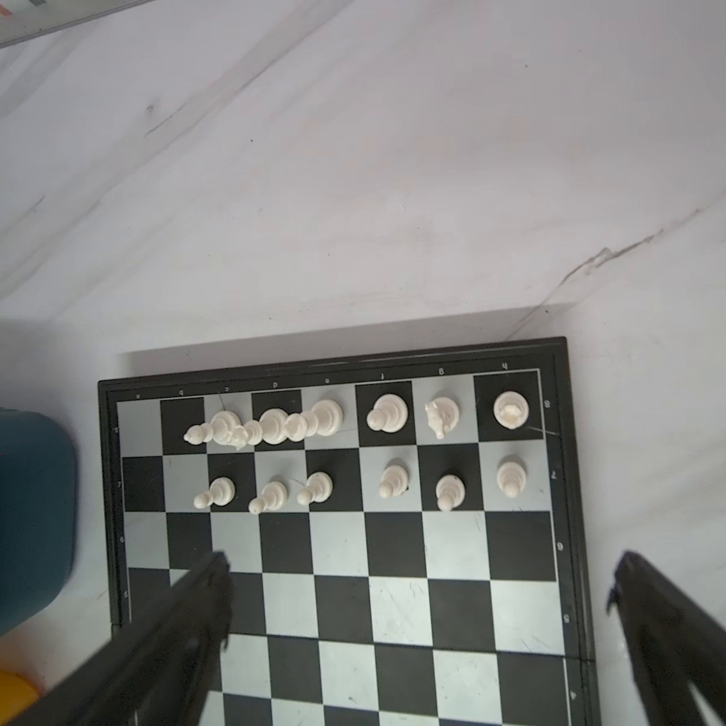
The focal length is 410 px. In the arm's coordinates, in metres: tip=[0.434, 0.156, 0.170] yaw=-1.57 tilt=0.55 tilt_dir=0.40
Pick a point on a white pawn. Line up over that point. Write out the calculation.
White pawn: pixel (218, 495)
Going straight down, the gripper lands at: (474, 450)
Offset right in the picture ~ -0.158 m
Offset up in the picture ~ -0.031 m
Picture right, in the arm's axes = (cos(yaw), sin(yaw)) = (cos(-1.57), sin(-1.57)) = (0.001, -1.000)
Picture up, in the arm's axes = (-sin(yaw), cos(yaw)) = (1.000, 0.001)
Move = offset right * picture right + offset up * picture up = -0.158 * (0.001, -1.000) + (-0.031) * (1.000, 0.001) = (-0.031, 0.158) m
New position = tip + move = (0.434, 0.156) + (-0.031, 0.158) = (0.403, 0.314) m
Length of the move = sqrt((-0.031)**2 + 0.158**2) = 0.161 m
Lined up before the move (within 0.02 m)? 0.161 >= 0.02, so no
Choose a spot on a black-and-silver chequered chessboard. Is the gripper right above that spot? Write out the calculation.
Black-and-silver chequered chessboard: pixel (412, 613)
Going straight down, the gripper lands at: (474, 450)
Offset right in the picture ~ -0.037 m
Offset up in the picture ~ -0.089 m
Picture right, in the arm's axes = (cos(yaw), sin(yaw)) = (cos(-1.57), sin(-1.57)) = (0.001, -1.000)
Picture up, in the arm's axes = (-sin(yaw), cos(yaw)) = (1.000, 0.001)
Move = offset right * picture right + offset up * picture up = -0.037 * (0.001, -1.000) + (-0.089) * (1.000, 0.001) = (-0.089, 0.037) m
New position = tip + move = (0.434, 0.156) + (-0.089, 0.037) = (0.345, 0.193) m
Length of the move = sqrt((-0.089)**2 + 0.037**2) = 0.096 m
Lined up (within 0.02 m)? 0.096 >= 0.02, so no
